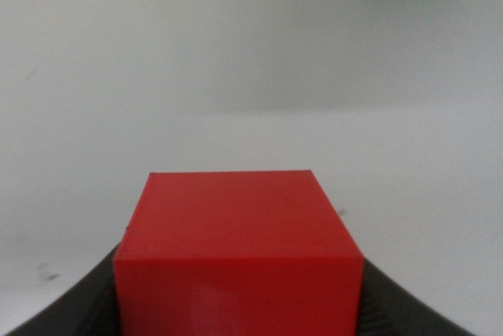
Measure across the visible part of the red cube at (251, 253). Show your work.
Physical size ≈ 5.6 cm
Edges: (115, 253), (360, 253)
Size in pixels = 360 - 115 = 245 px
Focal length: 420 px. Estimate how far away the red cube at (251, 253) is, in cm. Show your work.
Depth = focal length · physical size / size in pixels = 420 · 5.6 / 245 = 9.6 cm
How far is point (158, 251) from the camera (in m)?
0.091
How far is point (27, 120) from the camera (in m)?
0.197
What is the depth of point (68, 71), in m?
0.190
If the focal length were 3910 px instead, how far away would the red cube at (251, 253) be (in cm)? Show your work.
Depth = focal length · physical size / size in pixels = 3910 · 5.6 / 245 = 89.4 cm
